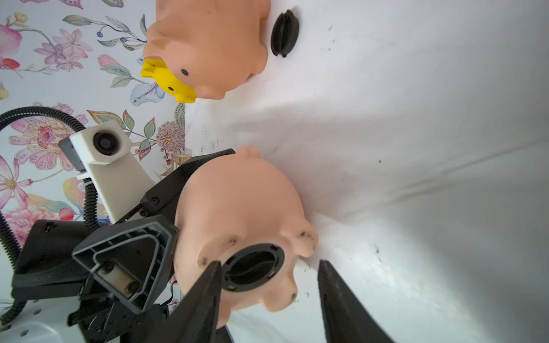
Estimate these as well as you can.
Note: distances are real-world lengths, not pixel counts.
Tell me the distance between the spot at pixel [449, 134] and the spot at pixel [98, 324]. Approx. 34 cm
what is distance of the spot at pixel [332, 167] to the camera Approx. 14 cm
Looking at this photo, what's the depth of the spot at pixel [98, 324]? Approx. 21 cm
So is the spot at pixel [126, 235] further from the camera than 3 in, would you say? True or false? True
